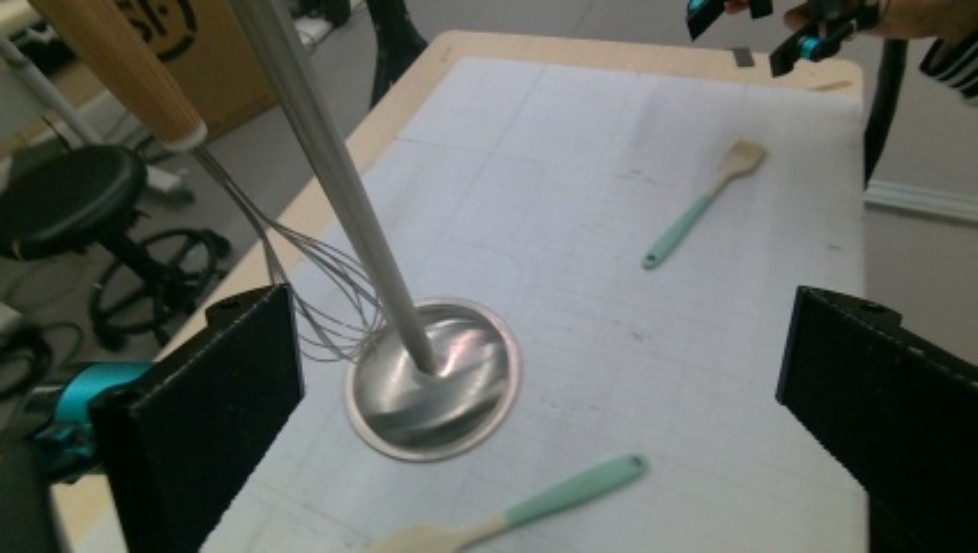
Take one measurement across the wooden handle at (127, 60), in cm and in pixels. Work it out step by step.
True span ≈ 1.7 cm
Edge pixels: (104, 81), (144, 46)
Span in the image = √((144 − 104)² + (81 − 46)²) = 53 px
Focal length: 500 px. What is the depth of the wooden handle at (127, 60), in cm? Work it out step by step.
Depth = focal length × true span ÷ span in the image = 500 × 1.7 ÷ 53 = 16.0 cm
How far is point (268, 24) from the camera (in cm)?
18.4
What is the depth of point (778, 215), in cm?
46.5
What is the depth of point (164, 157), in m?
1.781
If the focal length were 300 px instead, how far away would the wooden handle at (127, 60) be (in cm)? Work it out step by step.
Depth = focal length × true span ÷ span in the image = 300 × 1.7 ÷ 53 = 9.6 cm
